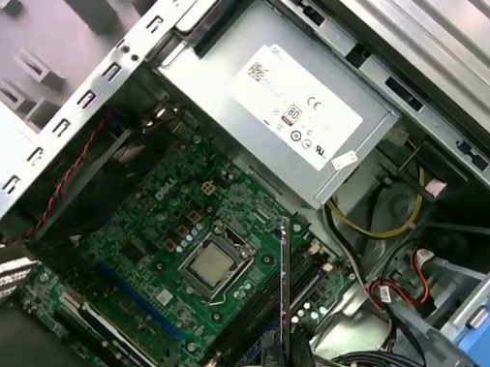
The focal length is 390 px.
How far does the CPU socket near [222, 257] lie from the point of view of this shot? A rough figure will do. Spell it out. Three hundred seventy-three millimetres
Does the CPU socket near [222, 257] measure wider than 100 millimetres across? No
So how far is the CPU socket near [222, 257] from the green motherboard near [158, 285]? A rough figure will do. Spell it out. Sixty-nine millimetres
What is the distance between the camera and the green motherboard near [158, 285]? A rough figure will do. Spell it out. Three hundred seventy-seven millimetres
